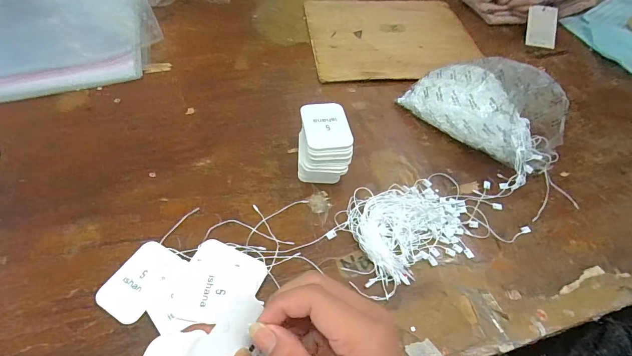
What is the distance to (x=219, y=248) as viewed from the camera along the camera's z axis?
33.2 centimetres

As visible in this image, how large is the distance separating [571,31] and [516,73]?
16.30 inches

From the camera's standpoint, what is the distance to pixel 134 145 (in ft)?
1.37

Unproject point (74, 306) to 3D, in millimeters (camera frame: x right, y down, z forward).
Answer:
(-216, 114, 305)

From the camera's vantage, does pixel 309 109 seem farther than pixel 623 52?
No

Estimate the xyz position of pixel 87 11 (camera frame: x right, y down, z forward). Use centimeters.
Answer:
(-47.0, -34.2, 70.2)

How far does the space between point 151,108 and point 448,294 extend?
426 millimetres

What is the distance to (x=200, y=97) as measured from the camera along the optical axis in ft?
1.58

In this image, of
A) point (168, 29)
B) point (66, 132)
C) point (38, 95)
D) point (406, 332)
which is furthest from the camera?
point (168, 29)

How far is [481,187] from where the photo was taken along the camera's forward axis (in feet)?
1.34

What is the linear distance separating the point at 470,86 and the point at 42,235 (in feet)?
1.62

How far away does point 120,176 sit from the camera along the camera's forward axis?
39.1cm

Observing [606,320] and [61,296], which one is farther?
[606,320]

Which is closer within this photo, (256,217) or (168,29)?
(256,217)

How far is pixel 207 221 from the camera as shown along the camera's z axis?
1.192ft

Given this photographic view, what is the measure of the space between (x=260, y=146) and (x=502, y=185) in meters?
0.30

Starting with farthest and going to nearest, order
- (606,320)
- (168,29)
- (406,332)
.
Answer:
(606,320), (168,29), (406,332)

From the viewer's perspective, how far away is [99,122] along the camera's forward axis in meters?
0.44

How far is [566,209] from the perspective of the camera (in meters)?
0.40

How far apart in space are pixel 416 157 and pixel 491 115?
9.6 cm

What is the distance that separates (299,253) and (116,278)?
17.3 cm

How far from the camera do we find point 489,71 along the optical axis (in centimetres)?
39.9

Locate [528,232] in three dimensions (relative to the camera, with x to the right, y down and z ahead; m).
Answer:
(0.233, 0.060, 0.375)
